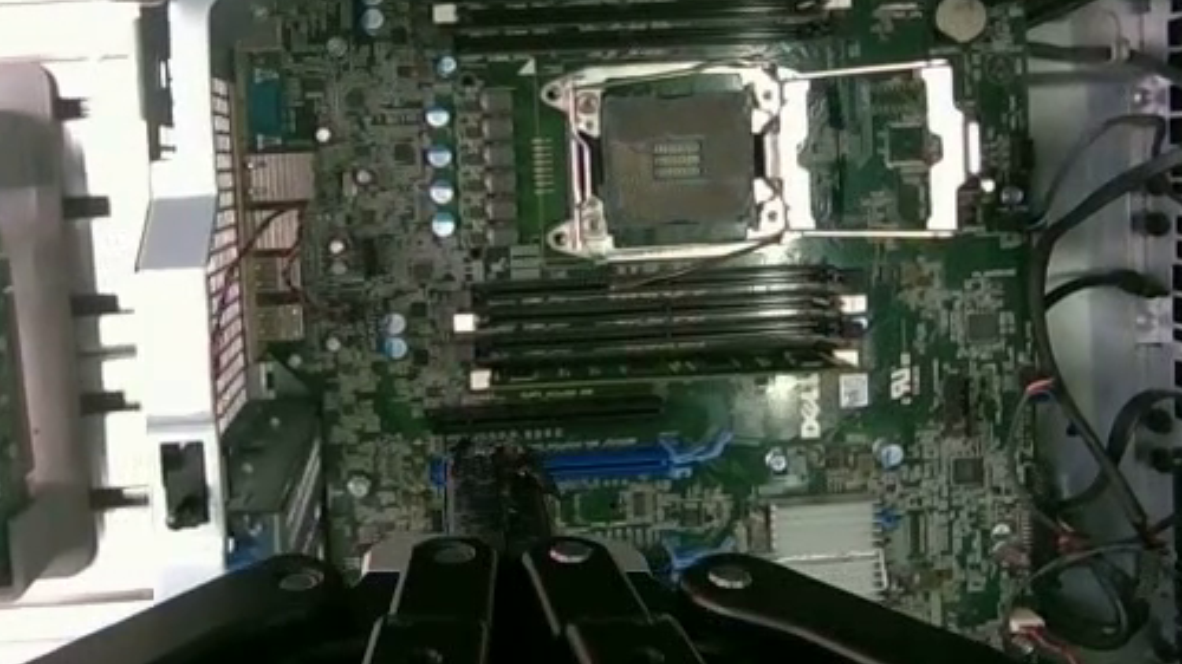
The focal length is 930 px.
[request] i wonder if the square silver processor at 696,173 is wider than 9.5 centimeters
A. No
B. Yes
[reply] A.
